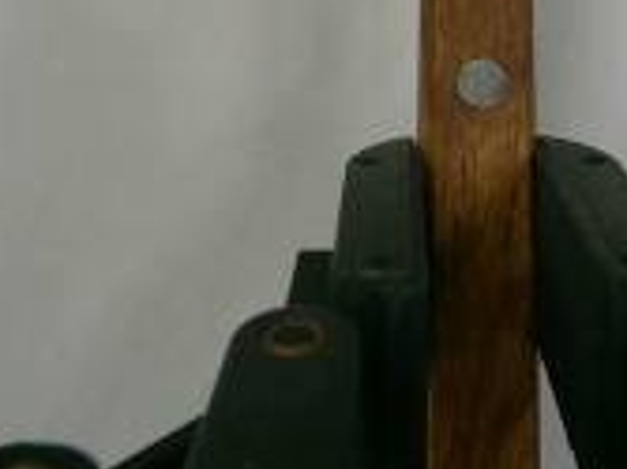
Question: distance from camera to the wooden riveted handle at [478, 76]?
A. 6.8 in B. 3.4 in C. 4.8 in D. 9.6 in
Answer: B

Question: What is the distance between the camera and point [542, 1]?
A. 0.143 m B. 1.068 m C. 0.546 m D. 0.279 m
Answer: A

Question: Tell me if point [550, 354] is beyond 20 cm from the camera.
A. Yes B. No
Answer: B

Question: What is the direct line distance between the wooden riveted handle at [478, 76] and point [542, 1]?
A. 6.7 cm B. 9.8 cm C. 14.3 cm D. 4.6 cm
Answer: A

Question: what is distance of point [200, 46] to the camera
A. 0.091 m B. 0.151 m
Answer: B

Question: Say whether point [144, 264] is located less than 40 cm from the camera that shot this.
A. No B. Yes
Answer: B

